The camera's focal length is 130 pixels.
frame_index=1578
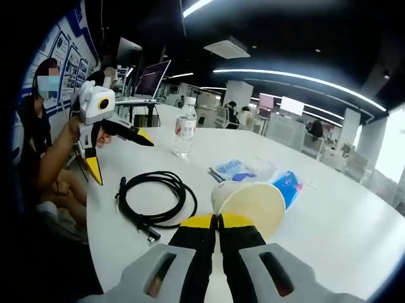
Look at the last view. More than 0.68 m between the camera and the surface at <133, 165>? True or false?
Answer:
False.
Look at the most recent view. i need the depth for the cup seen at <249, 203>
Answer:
0.11 m.
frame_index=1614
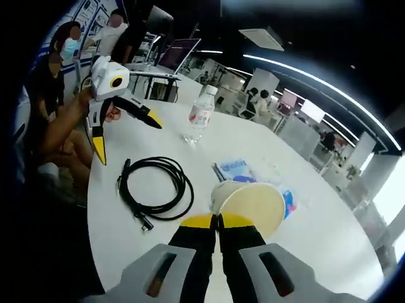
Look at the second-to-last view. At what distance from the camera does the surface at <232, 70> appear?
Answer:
4.11 m.
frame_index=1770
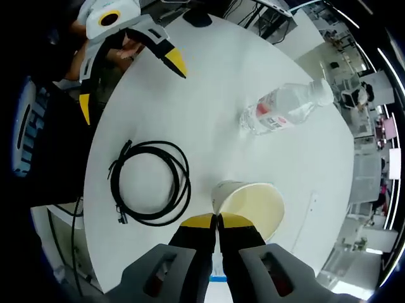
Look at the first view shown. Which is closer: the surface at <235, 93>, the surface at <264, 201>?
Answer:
The surface at <264, 201>.
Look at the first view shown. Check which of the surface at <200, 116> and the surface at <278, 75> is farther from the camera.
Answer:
The surface at <200, 116>.
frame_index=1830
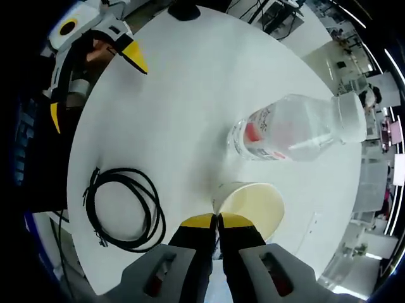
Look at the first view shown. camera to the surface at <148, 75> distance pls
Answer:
0.70 m.
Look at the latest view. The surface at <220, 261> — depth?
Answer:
0.18 m.
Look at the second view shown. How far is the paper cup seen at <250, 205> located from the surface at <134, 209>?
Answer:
0.17 m.
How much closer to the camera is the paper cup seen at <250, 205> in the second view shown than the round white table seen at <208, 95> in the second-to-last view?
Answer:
0.13 m.
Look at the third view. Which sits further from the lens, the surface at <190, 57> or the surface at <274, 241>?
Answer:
The surface at <274, 241>.
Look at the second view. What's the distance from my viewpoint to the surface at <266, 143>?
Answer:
0.74 m.
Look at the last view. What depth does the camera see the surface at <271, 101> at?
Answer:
0.23 m.
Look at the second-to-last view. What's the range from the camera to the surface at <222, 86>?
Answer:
0.25 m.
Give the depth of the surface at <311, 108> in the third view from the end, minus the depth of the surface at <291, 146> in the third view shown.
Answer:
2.43 m.
